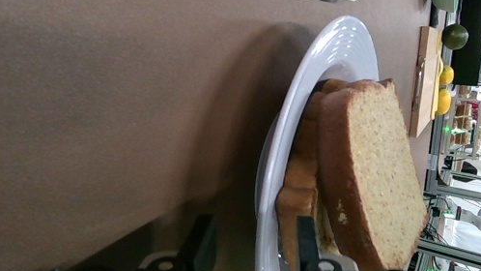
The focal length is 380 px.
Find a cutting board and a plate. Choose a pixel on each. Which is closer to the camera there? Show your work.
Cutting board: pixel (429, 49), depth: about 81.7 cm
Plate: pixel (341, 54), depth: about 24.4 cm
Depths: 24.4 < 81.7
Closer to the camera: plate
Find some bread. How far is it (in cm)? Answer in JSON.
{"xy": [369, 186], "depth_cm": 19.1}
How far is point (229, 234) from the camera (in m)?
0.203
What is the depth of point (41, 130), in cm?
10.7
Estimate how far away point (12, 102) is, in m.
0.099
